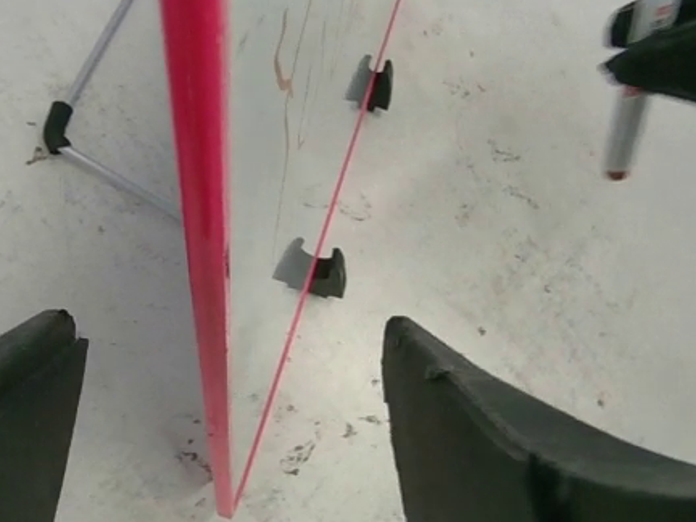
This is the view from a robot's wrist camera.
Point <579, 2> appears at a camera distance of 66 cm.
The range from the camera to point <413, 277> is 43 cm.
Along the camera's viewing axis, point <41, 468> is 12 cm out.
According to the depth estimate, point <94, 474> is 28 cm from the camera.
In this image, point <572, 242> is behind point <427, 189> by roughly 7 cm.
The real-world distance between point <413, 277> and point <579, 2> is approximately 38 cm.
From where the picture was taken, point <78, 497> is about 28 cm away.
